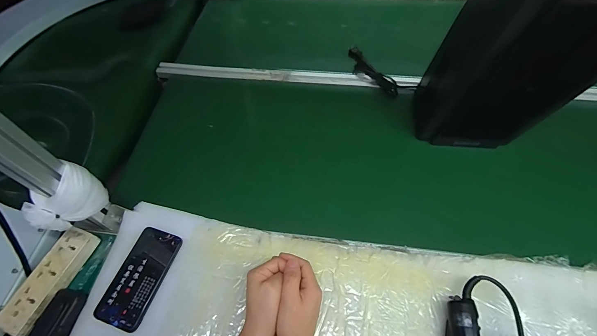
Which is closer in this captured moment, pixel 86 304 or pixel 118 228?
pixel 86 304

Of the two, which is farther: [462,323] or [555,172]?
[555,172]

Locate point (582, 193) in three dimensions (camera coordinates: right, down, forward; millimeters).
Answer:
(600, 55, 646)

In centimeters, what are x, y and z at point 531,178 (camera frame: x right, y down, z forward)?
(50.6, 2.3, 66.0)

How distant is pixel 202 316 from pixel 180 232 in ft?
0.486

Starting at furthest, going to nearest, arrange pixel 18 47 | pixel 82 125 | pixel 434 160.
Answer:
1. pixel 18 47
2. pixel 434 160
3. pixel 82 125

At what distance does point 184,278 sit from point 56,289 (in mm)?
206

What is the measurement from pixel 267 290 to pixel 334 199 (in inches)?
19.17

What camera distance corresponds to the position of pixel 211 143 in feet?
2.391

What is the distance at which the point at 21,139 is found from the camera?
0.353 meters

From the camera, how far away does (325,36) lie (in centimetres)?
85.6

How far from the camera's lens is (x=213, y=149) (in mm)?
738

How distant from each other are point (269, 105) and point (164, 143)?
0.905ft

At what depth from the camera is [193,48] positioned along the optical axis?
2.886ft

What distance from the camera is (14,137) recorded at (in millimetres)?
345

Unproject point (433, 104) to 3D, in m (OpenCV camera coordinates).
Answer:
(0.261, -0.123, 0.583)

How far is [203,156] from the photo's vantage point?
0.730m

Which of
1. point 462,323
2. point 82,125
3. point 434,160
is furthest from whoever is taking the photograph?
point 434,160

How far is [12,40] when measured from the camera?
0.860 metres

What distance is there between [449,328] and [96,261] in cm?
59.7

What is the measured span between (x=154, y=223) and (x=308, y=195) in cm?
44.0

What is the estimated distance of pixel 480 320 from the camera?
1.462ft
